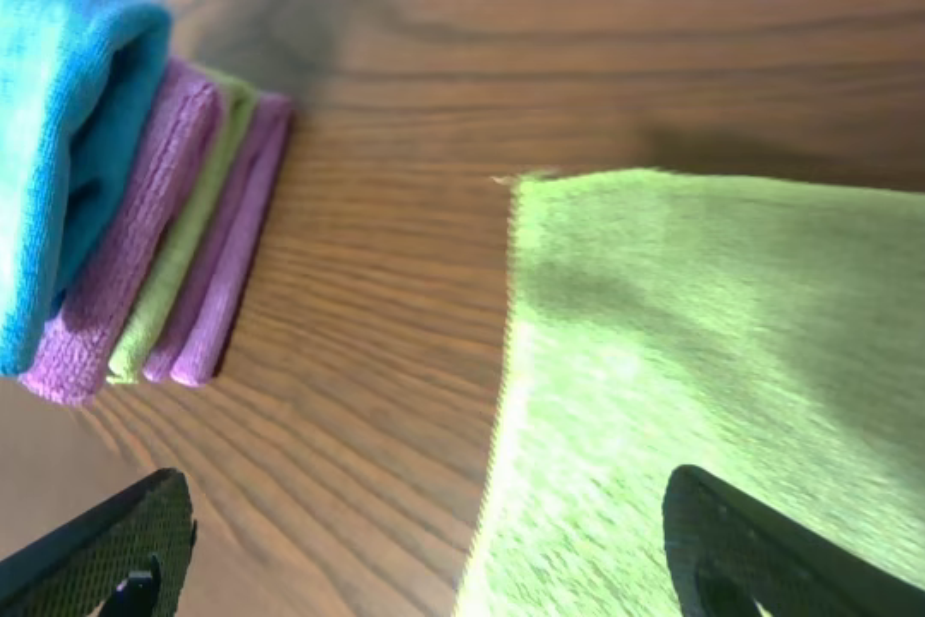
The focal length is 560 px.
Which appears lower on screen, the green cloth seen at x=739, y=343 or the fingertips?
In the image, the fingertips appear lower than the green cloth seen at x=739, y=343.
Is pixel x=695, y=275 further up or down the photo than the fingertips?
In the photo, pixel x=695, y=275 appears further up.
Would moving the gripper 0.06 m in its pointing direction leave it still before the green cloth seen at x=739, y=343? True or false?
False
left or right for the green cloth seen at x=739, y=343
Pretty sure it's right.
